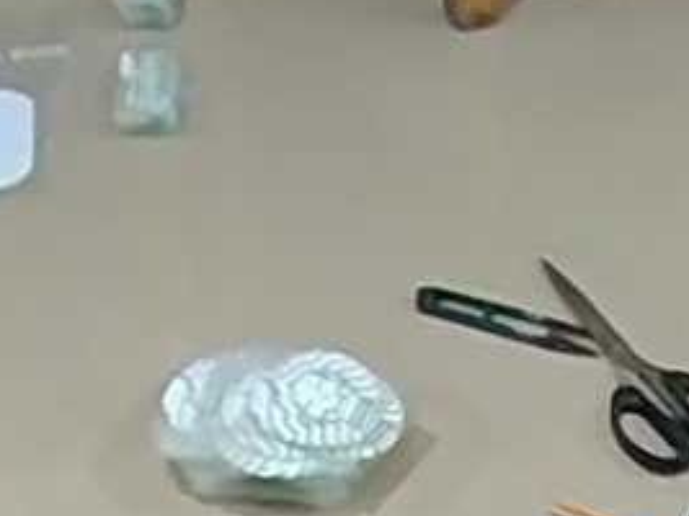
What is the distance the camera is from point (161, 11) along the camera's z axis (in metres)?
1.142

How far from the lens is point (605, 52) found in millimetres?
1096

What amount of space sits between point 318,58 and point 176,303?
398 mm

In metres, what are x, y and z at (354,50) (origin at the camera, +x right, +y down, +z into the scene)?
(0.010, -0.166, 1.228)

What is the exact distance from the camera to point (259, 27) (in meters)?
1.272

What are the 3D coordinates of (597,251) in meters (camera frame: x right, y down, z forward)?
(0.199, -0.006, 1.174)

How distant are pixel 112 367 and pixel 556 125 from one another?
41.8 cm

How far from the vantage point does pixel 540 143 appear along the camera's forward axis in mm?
1153

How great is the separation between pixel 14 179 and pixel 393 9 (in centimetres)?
35.3

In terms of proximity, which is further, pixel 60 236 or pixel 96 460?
pixel 60 236

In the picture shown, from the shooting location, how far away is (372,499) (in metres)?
0.785

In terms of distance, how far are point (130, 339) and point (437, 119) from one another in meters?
0.401

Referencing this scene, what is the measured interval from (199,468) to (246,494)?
1.15 inches

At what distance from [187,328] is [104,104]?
235 millimetres

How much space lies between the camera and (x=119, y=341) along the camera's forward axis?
0.895 metres

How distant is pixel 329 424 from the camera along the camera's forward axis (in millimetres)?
767

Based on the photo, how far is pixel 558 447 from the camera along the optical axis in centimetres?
81.5

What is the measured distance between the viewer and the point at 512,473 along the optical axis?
806 millimetres

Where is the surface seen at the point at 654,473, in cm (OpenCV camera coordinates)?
(16.7, 11.6, 79.5)

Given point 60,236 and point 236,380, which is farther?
point 60,236
